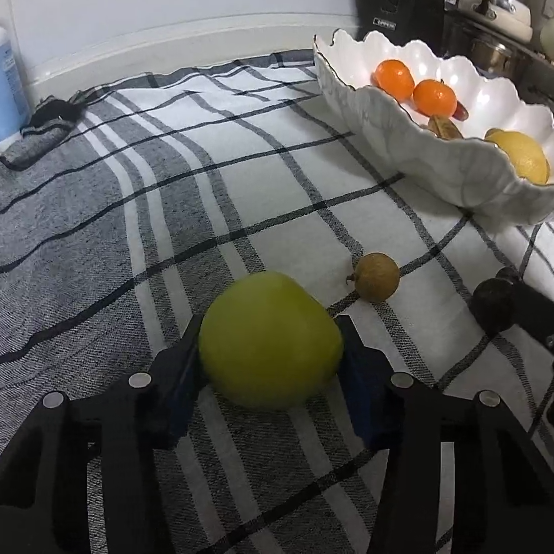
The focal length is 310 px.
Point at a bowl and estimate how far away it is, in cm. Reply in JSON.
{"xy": [466, 171], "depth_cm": 13.3}
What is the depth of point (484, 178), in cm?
12.8
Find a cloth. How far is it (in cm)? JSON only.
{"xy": [189, 180], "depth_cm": 19.1}
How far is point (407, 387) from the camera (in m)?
0.070
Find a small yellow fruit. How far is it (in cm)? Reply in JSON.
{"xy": [374, 277], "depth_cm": 13.0}
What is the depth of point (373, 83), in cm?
27.8
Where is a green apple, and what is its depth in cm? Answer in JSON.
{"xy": [269, 345], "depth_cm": 8.2}
